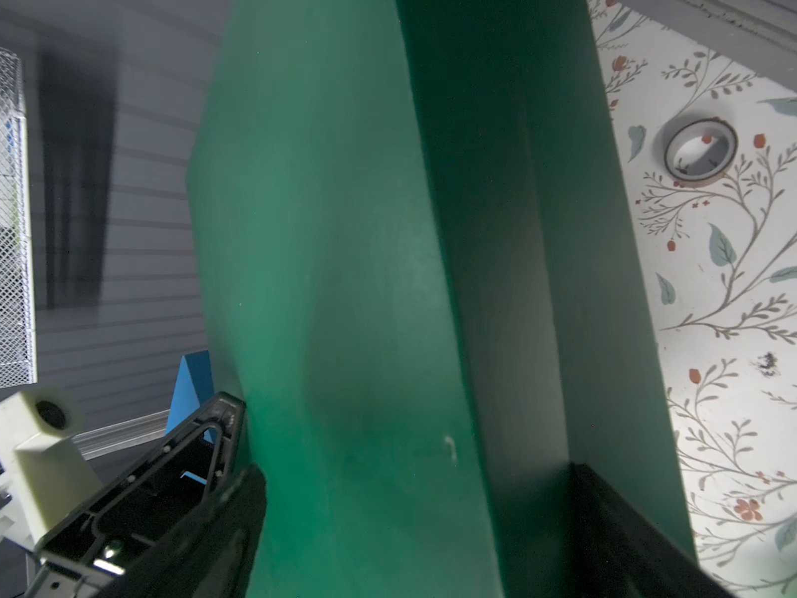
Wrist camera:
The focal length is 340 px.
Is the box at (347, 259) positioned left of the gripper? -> yes
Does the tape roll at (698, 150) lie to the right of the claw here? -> yes
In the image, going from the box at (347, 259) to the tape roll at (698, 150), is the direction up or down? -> up
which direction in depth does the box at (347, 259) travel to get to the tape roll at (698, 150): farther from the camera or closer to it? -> farther
